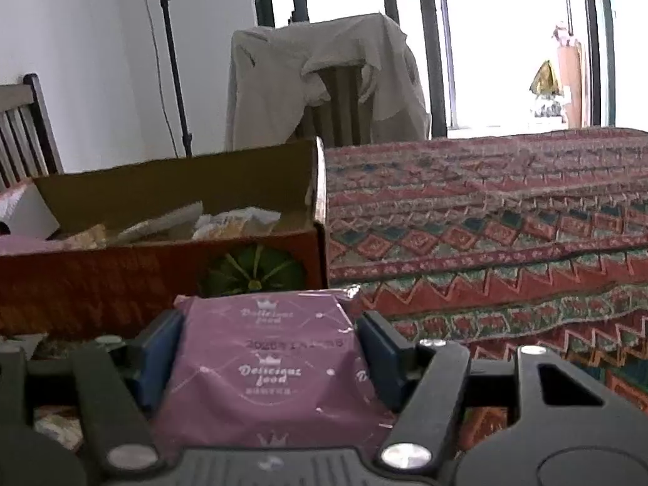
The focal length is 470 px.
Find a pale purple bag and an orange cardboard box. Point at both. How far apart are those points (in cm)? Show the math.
Pale purple bag: at (271, 370), depth ≈ 11.1 cm
Orange cardboard box: at (62, 293), depth ≈ 26.0 cm
Gap in the image plane ≈ 12.7 cm
Depth gap = 26.0 - 11.1 = 14.9 cm
Total distance = √(gap in the image plane² + depth gap²) = √(12.7² + 14.9²) = 19.6 cm
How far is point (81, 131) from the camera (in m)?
1.507
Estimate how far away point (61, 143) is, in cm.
137.6
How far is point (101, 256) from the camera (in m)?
0.247
